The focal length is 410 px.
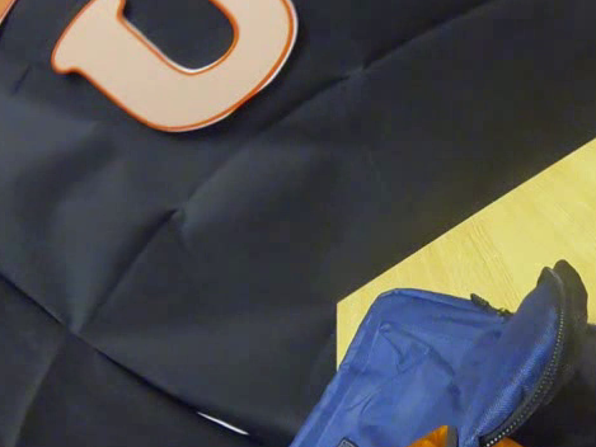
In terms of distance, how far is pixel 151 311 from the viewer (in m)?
0.660

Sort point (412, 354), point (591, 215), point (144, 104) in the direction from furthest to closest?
point (144, 104) → point (591, 215) → point (412, 354)

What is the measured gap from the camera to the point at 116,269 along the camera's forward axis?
2.077ft

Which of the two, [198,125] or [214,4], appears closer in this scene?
[214,4]

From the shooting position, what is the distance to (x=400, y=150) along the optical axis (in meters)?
0.550

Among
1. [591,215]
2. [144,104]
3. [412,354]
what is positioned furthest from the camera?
[144,104]

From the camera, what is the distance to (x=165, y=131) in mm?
562

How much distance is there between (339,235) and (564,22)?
49.3 cm

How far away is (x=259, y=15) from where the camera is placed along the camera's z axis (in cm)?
43.0

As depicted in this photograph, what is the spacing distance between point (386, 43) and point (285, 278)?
0.453 metres

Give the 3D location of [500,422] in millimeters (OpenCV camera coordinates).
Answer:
(61, 74, 105)

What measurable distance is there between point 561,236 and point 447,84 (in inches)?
10.82

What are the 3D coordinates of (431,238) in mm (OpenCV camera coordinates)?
(218, 27, 640)

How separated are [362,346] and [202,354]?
1.305 feet

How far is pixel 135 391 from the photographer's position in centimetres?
61.4

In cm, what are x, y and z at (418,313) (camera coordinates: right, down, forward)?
(11.7, 10.1, 38.0)

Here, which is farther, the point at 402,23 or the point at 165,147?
the point at 165,147

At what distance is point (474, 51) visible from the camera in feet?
1.441

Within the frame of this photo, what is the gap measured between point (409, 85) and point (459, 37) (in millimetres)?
96

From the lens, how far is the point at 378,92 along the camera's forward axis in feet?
1.627

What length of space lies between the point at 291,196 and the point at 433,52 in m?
0.303

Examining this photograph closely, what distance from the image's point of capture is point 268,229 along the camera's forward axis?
2.124 feet

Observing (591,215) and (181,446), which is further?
(181,446)
